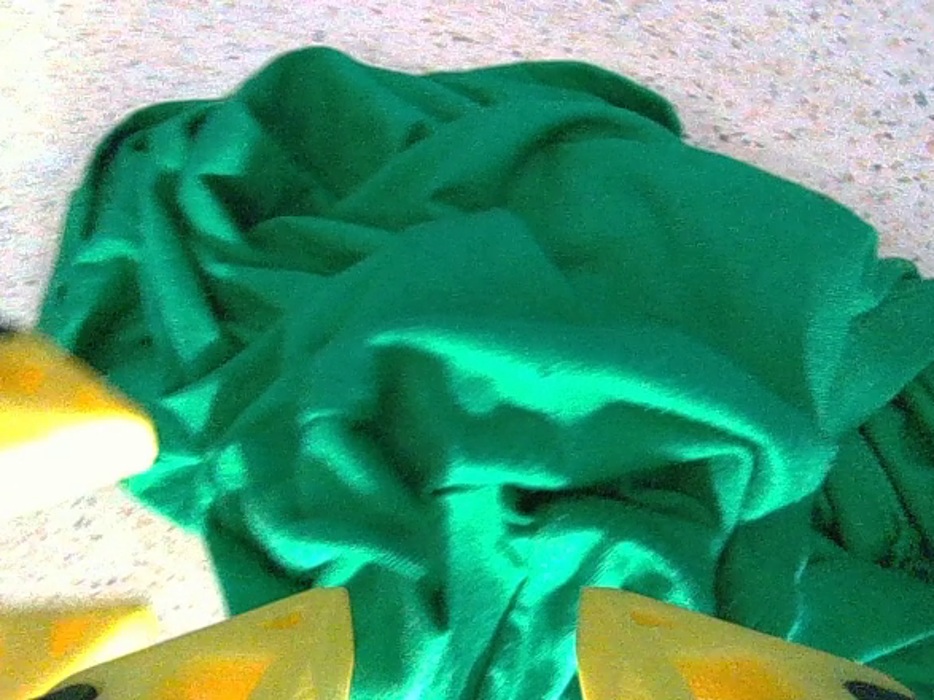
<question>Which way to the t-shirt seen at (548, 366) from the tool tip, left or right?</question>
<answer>right</answer>
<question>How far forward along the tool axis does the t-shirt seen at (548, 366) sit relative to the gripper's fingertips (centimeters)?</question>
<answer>4.8 centimeters</answer>
